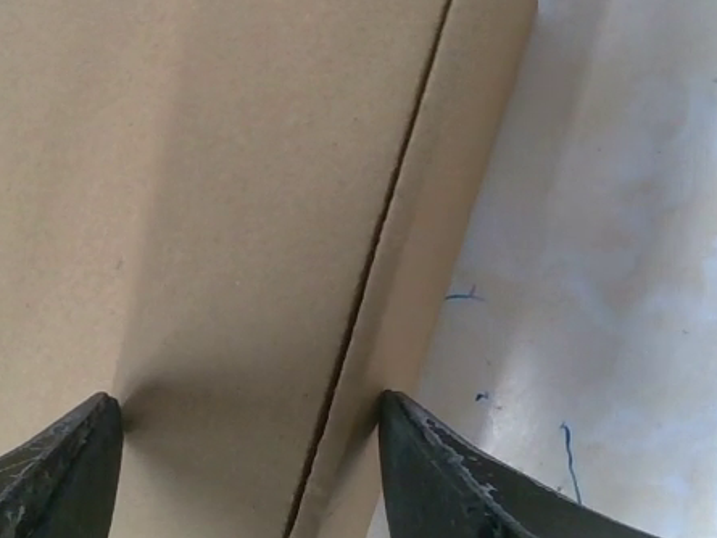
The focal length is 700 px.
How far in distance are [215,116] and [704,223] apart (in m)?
0.115

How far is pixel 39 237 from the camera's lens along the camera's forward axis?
15.4 cm

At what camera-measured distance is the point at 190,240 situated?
5.71 inches

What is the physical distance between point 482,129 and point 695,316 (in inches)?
2.64

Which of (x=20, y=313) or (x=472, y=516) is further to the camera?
(x=20, y=313)

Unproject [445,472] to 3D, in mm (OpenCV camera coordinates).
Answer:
(12, 30, 102)

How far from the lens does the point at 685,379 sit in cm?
17.7

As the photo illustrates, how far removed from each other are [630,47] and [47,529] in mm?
161

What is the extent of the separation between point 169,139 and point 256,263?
1.34 inches

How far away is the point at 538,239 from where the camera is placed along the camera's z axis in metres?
0.187

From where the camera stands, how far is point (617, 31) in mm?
175

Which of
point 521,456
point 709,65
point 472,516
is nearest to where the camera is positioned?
point 472,516

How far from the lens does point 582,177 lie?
0.596 ft

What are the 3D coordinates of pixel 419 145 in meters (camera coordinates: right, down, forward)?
(0.011, -0.022, 0.132)

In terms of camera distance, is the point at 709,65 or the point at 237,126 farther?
the point at 709,65

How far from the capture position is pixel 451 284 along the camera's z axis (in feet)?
0.647

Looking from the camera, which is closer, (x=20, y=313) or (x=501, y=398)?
(x=20, y=313)

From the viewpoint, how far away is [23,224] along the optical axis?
0.155 metres

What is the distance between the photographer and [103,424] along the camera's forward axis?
0.405 ft

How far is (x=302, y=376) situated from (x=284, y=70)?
0.060 metres

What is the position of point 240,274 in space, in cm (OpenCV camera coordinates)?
(-2.4, 0.1, 14.1)

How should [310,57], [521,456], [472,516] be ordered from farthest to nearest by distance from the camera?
[521,456], [310,57], [472,516]
